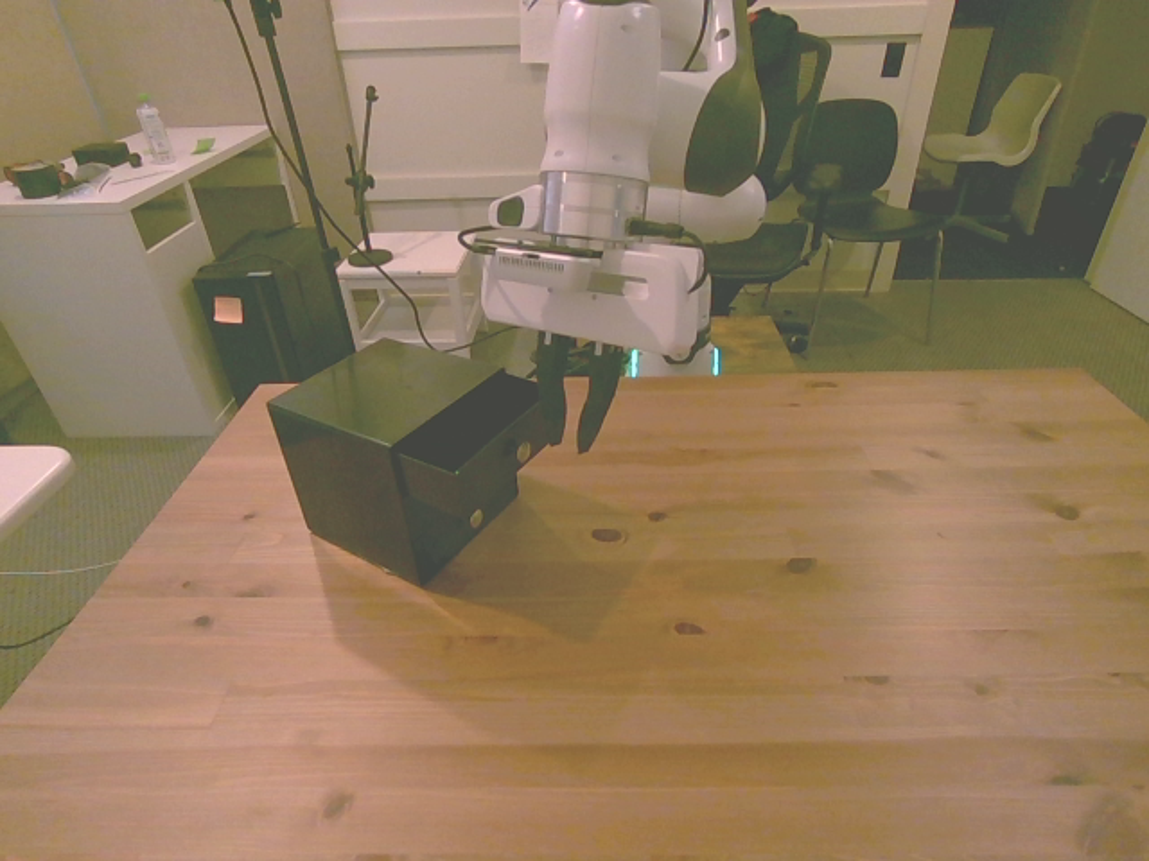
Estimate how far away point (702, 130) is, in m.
0.568
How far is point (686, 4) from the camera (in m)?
0.668
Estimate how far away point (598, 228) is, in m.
0.525
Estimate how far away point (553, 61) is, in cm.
51.8
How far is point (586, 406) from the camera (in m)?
0.584
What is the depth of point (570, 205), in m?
0.524
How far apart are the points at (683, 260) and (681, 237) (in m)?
0.017
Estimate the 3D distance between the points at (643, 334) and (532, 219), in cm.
12.8
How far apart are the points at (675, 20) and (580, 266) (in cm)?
31.7
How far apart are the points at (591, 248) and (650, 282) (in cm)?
5.7
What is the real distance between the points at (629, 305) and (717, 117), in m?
0.174
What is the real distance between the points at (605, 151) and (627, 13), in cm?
9.2
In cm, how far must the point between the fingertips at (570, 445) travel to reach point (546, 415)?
3.4
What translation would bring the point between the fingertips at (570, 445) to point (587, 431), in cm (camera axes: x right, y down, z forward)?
1.5, -1.3, -2.8
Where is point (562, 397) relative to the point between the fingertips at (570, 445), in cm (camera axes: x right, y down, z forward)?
-0.6, -4.3, 0.3
